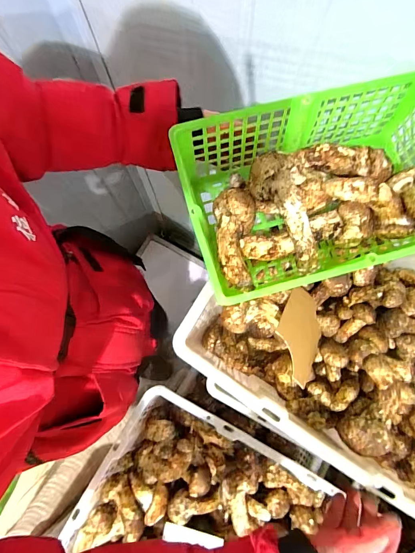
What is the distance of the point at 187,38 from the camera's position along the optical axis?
21.49 inches

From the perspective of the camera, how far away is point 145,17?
21.82 inches

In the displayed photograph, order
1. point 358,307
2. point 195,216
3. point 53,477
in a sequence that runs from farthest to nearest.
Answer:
point 53,477
point 358,307
point 195,216

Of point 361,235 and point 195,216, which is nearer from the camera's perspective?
point 195,216

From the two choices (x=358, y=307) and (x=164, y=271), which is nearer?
(x=358, y=307)

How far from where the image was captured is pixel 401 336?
45.2 cm

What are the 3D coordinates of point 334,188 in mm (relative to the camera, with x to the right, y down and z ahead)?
(157, -107, 374)

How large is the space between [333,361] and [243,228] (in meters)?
0.247

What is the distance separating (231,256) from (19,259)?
0.683 ft

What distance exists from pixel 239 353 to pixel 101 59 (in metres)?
0.697

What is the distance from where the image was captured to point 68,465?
2.954 ft

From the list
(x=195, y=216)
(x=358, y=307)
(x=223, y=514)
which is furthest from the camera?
(x=223, y=514)

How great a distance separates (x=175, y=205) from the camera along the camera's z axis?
5.791 feet

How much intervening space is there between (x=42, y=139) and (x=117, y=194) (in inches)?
33.74

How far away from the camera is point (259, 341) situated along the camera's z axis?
1.695ft

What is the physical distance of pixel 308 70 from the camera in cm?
48.5

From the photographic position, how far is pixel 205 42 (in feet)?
1.751

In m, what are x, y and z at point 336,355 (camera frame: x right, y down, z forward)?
(0.199, 0.121, 0.461)

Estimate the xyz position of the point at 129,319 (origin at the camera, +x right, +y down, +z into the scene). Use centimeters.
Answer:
(-12.1, 6.9, 50.5)

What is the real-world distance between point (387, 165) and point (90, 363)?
472mm

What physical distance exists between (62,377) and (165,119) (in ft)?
1.175

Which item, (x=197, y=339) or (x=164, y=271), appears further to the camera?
(x=164, y=271)

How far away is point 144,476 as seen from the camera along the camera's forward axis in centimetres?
56.6
